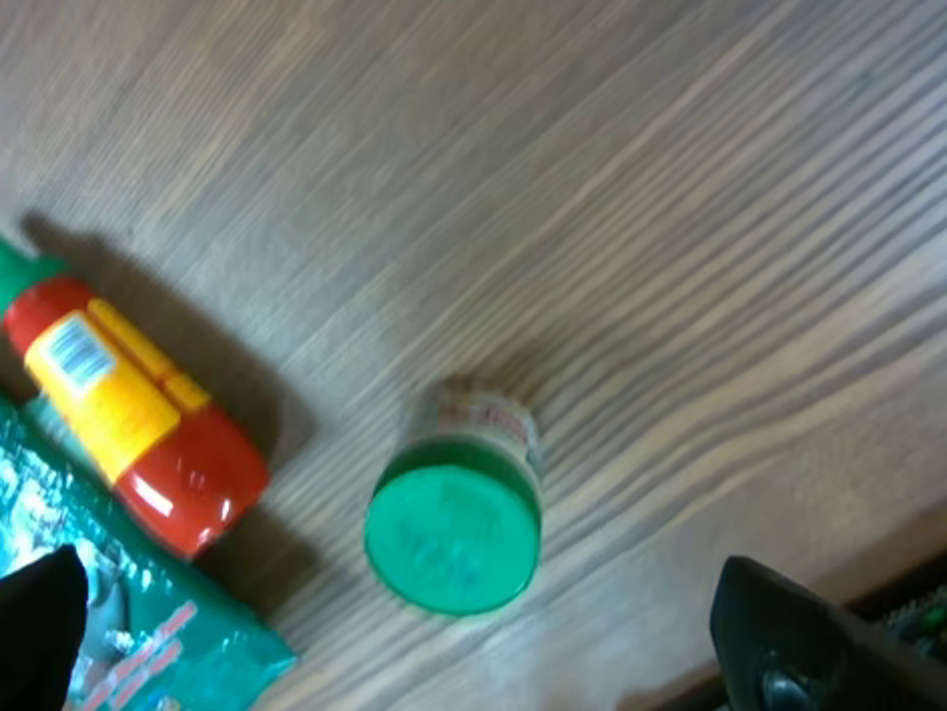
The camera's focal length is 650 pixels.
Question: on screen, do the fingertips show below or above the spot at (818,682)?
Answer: above

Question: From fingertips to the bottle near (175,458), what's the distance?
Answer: roughly 21.6 cm

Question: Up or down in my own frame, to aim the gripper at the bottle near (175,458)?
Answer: down

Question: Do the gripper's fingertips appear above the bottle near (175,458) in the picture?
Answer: no

